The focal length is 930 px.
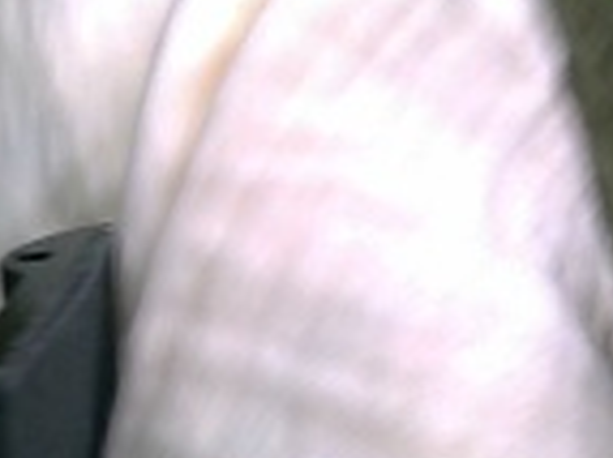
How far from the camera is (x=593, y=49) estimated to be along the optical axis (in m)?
0.183

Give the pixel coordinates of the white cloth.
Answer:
(345,293)

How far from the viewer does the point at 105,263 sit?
95 mm

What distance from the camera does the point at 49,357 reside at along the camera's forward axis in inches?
3.02

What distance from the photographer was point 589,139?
0.176 metres
